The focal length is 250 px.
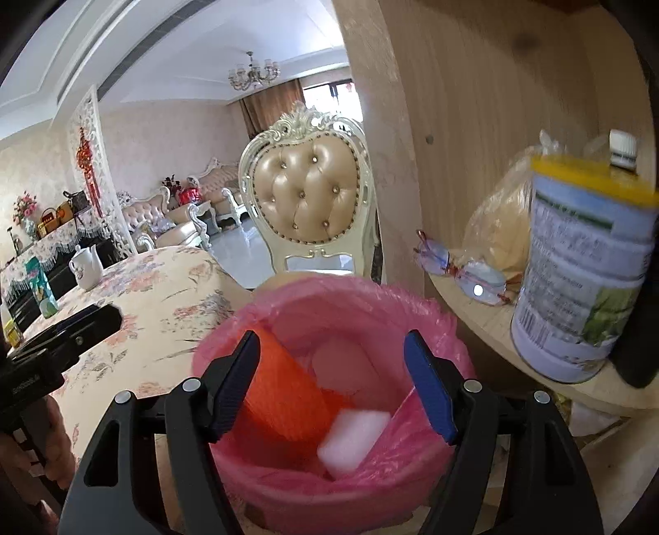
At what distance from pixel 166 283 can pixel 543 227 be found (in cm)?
60.5

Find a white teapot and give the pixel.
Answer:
[87,266]

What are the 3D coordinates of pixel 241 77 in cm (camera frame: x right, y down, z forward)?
(-131.6, -281.8, 270.9)

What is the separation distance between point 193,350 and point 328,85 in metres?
5.550

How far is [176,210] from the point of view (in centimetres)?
297.8

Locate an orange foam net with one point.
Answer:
(284, 395)

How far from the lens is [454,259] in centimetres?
24.6

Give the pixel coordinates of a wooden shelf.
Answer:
(486, 325)

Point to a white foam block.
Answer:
[354,436]

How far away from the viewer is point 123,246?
6.677 feet

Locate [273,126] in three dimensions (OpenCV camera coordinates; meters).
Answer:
(-0.230, -0.567, 0.854)

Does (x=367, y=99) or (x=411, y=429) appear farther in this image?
(x=367, y=99)

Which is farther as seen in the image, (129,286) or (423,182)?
(129,286)

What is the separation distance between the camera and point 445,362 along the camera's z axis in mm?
86

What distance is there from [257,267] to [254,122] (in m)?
4.143

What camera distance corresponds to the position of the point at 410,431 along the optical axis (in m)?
0.130

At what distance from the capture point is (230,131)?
463.7 cm

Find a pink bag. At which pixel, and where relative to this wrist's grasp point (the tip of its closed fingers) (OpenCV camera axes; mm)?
(433, 325), offset (89, 11, 81)

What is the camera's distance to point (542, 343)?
0.115 meters

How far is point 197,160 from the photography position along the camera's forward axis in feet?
12.557

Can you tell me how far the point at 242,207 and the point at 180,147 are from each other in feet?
5.423

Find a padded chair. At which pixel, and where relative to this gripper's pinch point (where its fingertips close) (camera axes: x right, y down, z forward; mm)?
(305, 206), offset (-95, -266, 737)
